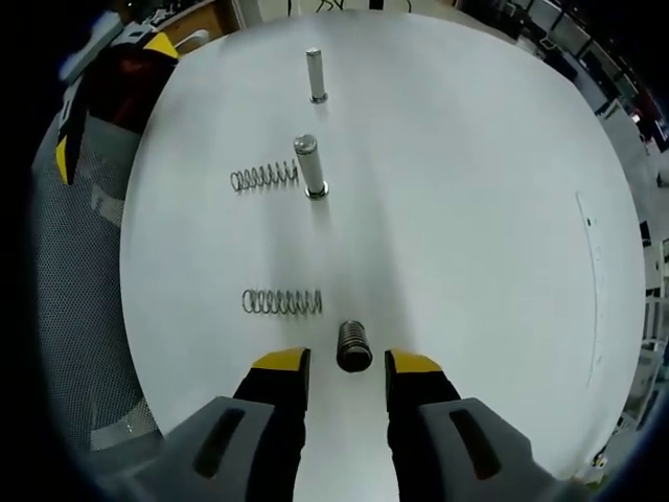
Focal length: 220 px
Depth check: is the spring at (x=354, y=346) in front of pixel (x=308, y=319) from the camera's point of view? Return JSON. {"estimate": true}
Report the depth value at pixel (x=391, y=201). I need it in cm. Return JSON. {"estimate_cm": 15.5}
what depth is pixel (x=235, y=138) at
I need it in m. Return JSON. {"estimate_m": 0.165}
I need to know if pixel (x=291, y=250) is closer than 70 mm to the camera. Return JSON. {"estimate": false}
